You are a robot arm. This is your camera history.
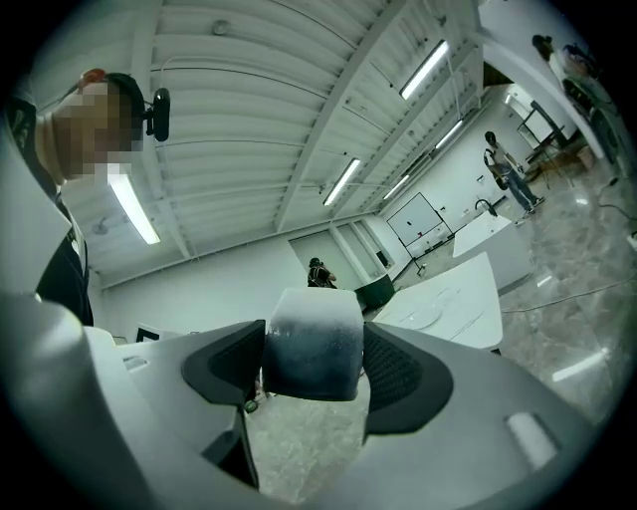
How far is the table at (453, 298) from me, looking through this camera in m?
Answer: Roughly 0.52m.
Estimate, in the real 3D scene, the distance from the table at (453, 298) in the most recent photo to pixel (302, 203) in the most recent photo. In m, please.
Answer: Roughly 3.25m.
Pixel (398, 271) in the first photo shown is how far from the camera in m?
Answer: Roughly 4.90m.
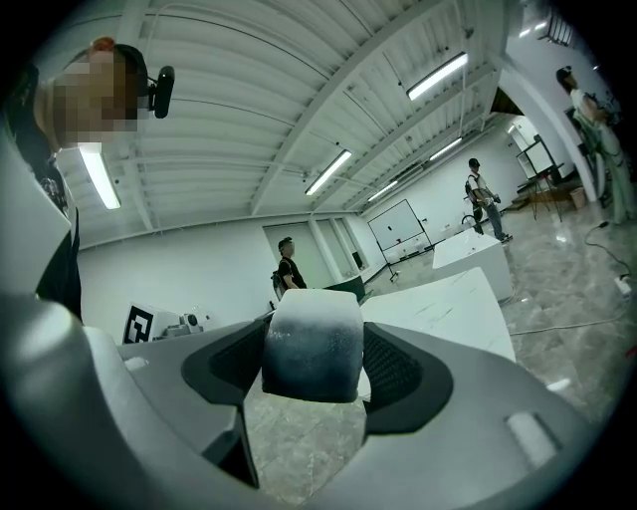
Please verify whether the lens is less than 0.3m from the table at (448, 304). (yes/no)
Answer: No.
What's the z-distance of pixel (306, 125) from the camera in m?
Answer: Roughly 1.56m.
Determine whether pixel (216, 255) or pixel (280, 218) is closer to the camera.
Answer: Pixel (216, 255).
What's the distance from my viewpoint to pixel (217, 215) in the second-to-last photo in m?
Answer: Roughly 2.23m.
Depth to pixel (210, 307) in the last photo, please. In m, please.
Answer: Roughly 2.14m.
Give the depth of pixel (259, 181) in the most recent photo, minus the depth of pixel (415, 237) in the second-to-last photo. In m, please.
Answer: -1.10m.
